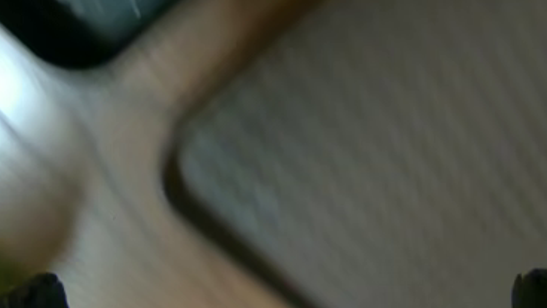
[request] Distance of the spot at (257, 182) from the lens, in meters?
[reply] 0.302 meters
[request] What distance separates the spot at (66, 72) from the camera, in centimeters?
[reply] 25.4 centimeters
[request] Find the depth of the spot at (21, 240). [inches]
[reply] 11.2 inches
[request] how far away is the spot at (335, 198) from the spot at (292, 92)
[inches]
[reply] 3.2 inches
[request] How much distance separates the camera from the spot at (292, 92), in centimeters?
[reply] 28.3 centimeters
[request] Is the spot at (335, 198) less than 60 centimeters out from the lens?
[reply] yes
